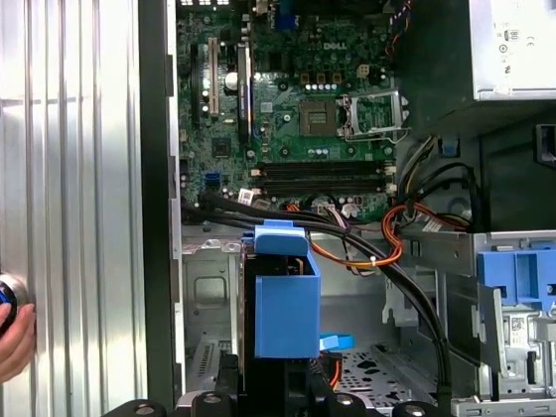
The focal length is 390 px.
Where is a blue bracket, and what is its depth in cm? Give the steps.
Pixel: (288, 300)
Edges: (255, 290), (320, 289)
Size in the image = √((320 - 255)² + (290 - 289)²) = 65 px
Real size ≈ 1.9 cm
Depth = focal length · real size / size in the image = 390 · 1.9 / 65 = 11.4 cm
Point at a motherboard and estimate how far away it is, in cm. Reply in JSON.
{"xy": [290, 122], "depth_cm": 44.4}
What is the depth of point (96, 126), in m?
0.455
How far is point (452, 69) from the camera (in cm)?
33.5
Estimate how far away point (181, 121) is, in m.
0.440
